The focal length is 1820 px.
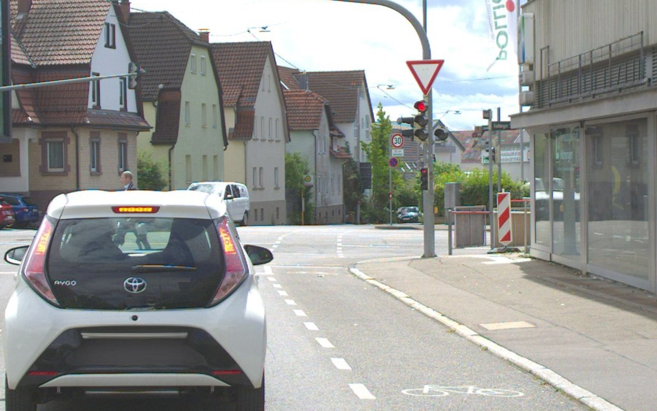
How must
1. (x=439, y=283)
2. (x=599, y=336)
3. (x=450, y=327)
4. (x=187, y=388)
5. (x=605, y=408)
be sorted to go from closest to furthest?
(x=187, y=388), (x=605, y=408), (x=599, y=336), (x=450, y=327), (x=439, y=283)

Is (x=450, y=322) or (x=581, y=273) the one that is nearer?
(x=450, y=322)

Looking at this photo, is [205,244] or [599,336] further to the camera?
[599,336]

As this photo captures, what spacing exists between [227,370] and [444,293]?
15495mm

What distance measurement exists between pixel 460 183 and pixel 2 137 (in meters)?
18.3

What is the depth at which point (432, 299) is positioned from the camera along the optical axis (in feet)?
81.2

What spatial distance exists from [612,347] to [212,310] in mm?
7367

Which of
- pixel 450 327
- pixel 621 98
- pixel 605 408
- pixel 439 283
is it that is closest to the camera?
pixel 605 408

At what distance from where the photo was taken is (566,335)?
18.4 meters

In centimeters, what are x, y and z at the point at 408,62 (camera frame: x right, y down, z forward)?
(163, -291, 3737)

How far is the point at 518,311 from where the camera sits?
71.3 feet

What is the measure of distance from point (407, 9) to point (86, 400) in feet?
89.8

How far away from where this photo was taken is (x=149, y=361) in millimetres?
10525

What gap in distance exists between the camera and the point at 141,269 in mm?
10690

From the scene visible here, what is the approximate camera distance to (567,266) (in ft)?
101

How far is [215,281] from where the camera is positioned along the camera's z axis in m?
10.7

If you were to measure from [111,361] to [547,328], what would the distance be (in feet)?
30.5

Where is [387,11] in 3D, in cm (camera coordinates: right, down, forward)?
(121, -398, 3771)

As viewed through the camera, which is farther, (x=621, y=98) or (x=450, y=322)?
(x=621, y=98)

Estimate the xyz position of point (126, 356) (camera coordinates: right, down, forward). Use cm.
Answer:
(-119, 88, 1068)

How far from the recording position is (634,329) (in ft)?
60.7

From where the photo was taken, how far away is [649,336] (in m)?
17.8

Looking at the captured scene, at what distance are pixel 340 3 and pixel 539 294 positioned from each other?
13.7 meters
